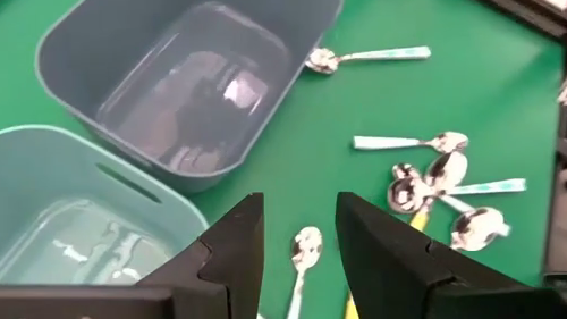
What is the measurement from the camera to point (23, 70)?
37.5 centimetres

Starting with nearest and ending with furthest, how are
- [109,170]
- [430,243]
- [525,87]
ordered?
1. [430,243]
2. [109,170]
3. [525,87]

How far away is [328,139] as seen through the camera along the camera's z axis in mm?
445

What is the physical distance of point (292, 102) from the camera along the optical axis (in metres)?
0.45

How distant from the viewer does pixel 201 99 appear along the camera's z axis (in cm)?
41.4

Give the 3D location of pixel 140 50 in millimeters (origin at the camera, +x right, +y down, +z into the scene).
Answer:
(-161, -122, 398)

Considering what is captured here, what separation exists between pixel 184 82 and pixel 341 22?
0.25 m

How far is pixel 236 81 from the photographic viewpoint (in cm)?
43.4

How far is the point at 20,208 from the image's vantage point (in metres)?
0.30

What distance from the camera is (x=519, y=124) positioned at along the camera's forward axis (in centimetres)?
54.1

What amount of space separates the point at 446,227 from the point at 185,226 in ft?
1.02

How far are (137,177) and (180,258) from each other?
21.1 cm

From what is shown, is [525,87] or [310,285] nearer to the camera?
[310,285]

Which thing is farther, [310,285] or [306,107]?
[306,107]

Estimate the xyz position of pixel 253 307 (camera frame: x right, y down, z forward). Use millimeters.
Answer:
(-7, 35, 87)

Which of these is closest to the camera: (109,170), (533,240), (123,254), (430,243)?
(430,243)

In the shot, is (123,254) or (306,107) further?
(306,107)

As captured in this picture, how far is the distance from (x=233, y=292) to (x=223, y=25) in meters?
0.44

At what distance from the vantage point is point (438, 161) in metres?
0.46

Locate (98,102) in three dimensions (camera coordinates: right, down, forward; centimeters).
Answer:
(-19.2, -5.9, 36.8)

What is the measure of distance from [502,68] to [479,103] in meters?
0.10

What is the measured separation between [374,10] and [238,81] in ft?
0.84

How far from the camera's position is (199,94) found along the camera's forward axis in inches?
16.32
